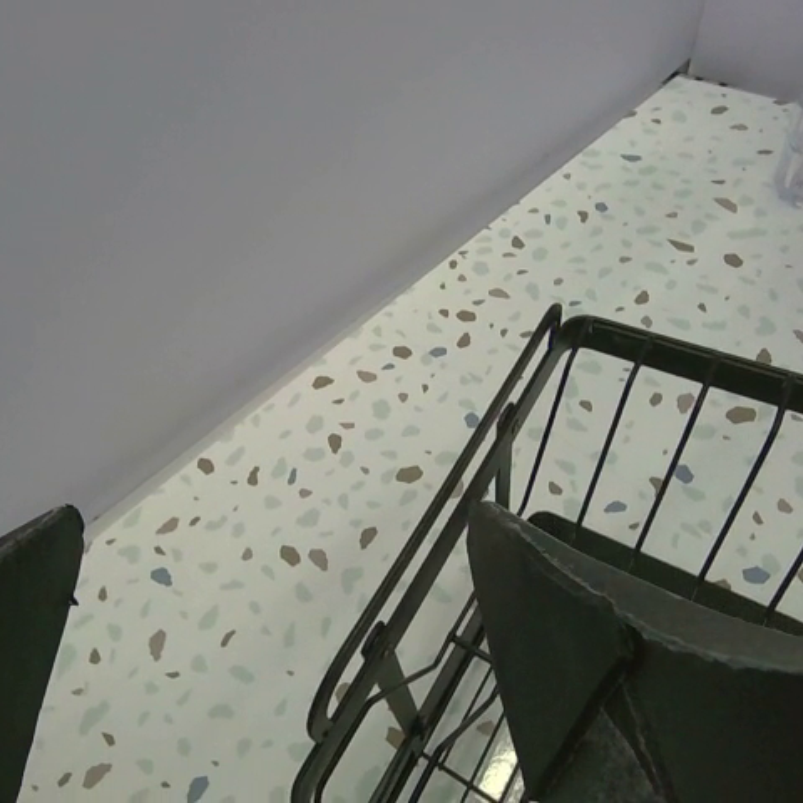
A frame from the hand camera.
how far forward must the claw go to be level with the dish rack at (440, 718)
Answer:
about 0.036 meters
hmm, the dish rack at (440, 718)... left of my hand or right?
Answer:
right
